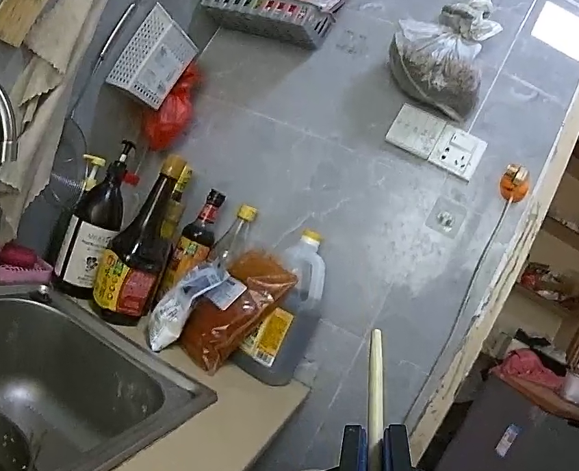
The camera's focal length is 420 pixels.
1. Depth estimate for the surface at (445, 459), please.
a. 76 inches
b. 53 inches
b.
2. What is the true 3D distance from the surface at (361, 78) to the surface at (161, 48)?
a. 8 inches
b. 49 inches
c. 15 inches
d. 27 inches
c.
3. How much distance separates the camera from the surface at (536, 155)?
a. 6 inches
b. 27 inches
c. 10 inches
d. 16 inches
b.
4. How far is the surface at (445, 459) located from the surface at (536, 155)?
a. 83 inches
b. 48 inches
b.
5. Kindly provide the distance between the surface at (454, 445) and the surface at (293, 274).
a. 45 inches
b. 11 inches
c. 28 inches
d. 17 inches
a.
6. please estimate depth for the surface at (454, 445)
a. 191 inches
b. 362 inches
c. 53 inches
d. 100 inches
c.
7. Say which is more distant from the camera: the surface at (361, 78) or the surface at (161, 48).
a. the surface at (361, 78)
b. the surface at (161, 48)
a.
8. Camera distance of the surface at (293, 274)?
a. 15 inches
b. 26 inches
b.
